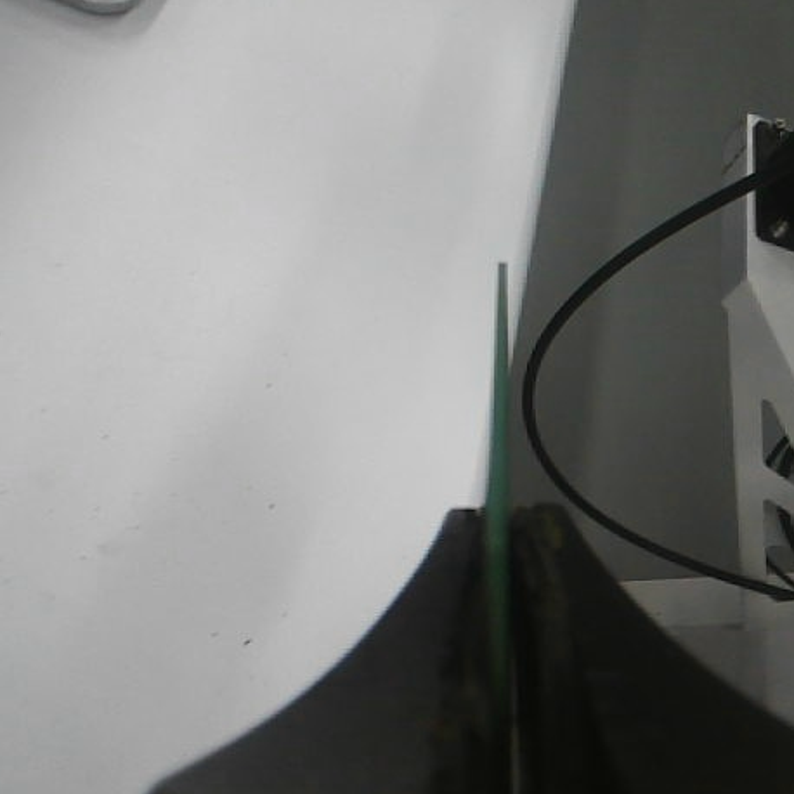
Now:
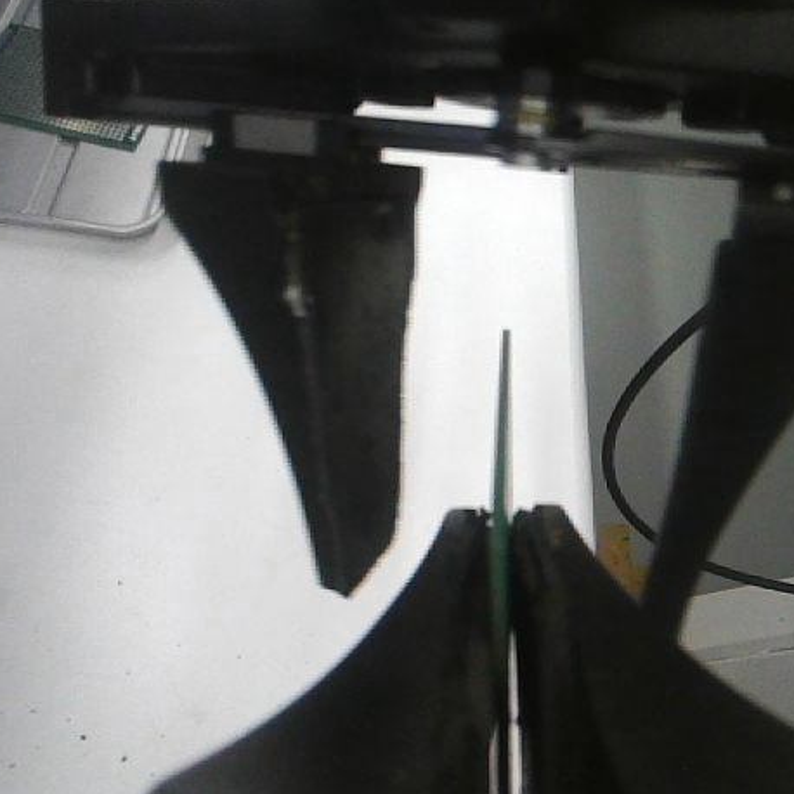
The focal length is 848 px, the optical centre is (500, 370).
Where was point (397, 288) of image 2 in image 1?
moved
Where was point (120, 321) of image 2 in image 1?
[65, 89]
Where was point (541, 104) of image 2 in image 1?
moved
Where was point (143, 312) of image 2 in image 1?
[91, 88]
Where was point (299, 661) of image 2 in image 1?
[172, 454]
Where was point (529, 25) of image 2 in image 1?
moved
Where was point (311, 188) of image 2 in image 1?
moved
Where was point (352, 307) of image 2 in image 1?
moved
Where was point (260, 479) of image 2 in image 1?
[175, 276]
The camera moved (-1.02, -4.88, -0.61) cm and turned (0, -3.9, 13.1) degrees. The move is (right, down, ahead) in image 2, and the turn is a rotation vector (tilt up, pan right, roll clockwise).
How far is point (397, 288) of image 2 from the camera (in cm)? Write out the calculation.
In image 1: it moved, so can't triangulate
Depth by eye ≈ 13.9 cm
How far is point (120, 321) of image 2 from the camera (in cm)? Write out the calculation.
In image 1: (65, 89)
Lens distortion: small
Corrected for the turn = (65, 89) rotated by (0, 3.9, -13.1) degrees = (85, 194)
Shift in y = 194 - 321 = -127 px
Pixels from centre = 194 - 370 = -176 px
Depth = (focal length * move down - pixels from centre * move ahead) / shift = (848 * (-4.88) - (-176) * (-0.61)) / (-127) = (-4138.24 - 107.36) / (-127) = -4245.6 / (-127) = 33.4 cm
